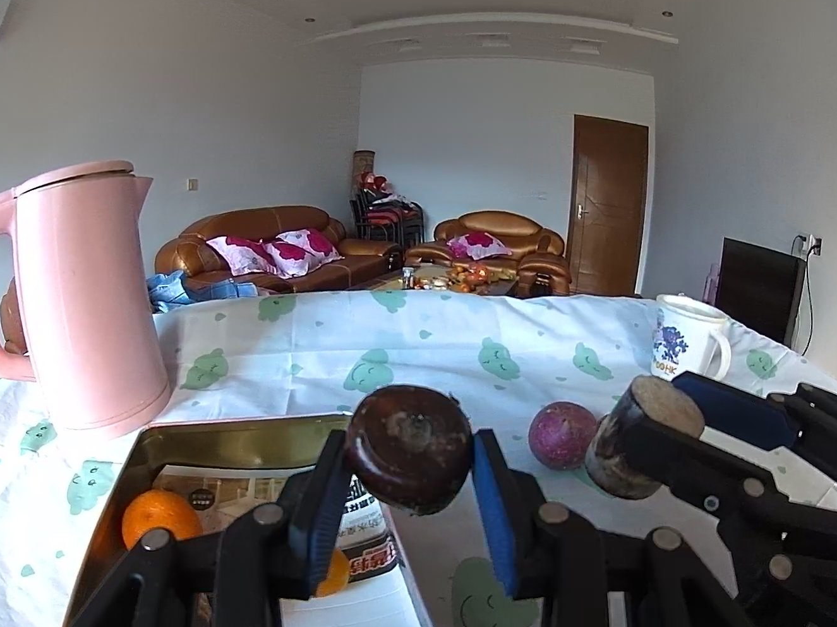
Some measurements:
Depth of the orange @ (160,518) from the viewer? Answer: The camera is 14.9 cm from the orange @ (160,518).
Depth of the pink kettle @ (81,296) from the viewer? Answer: The camera is 22.1 cm from the pink kettle @ (81,296).
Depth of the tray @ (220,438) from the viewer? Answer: The camera is 22.7 cm from the tray @ (220,438).
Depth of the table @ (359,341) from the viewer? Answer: The camera is 41.9 cm from the table @ (359,341).
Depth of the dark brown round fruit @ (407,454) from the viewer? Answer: The camera is 10.3 cm from the dark brown round fruit @ (407,454).
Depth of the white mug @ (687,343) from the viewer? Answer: The camera is 36.1 cm from the white mug @ (687,343).
